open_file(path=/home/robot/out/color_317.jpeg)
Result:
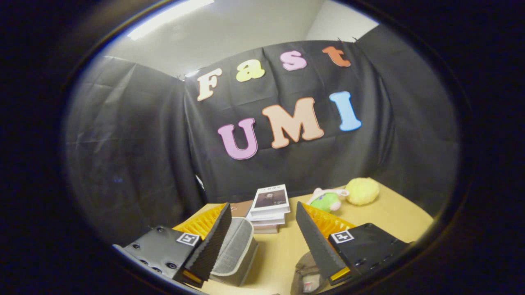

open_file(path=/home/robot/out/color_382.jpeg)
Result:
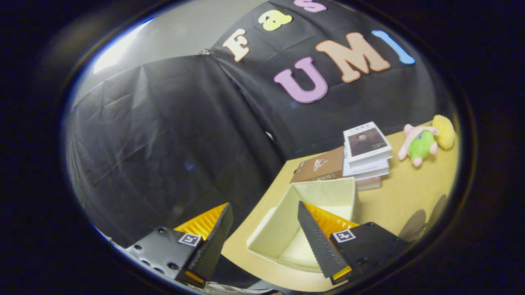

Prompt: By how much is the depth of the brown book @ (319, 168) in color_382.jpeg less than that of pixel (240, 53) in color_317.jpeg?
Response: 0.369 m

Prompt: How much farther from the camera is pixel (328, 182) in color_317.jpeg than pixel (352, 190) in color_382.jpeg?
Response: 0.590 m

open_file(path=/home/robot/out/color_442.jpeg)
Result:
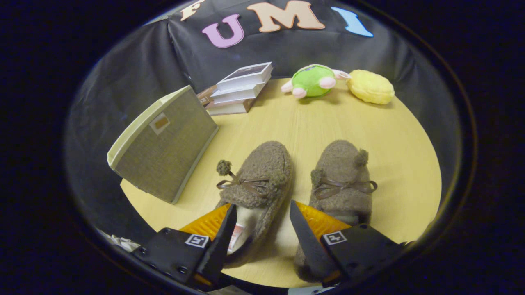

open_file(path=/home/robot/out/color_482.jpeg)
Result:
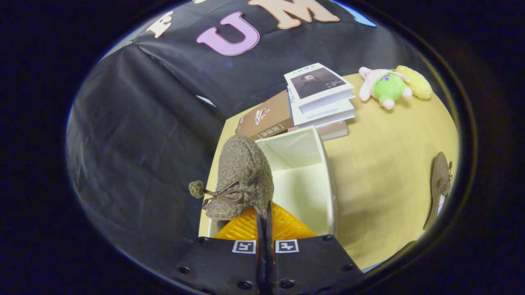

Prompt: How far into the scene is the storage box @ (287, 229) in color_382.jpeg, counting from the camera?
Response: 0.325 m

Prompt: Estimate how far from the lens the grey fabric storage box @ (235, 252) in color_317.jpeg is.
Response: 0.234 m

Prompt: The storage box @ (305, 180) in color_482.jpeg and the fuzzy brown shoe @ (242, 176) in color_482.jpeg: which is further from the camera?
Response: the storage box

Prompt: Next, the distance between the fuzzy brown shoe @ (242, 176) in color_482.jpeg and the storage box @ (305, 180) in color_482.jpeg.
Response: 0.225 m

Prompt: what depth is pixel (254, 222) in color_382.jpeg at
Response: 0.572 m

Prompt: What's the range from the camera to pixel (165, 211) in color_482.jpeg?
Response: 0.436 m

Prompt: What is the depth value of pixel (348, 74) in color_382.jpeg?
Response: 0.534 m

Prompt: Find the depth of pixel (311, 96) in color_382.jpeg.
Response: 0.784 m

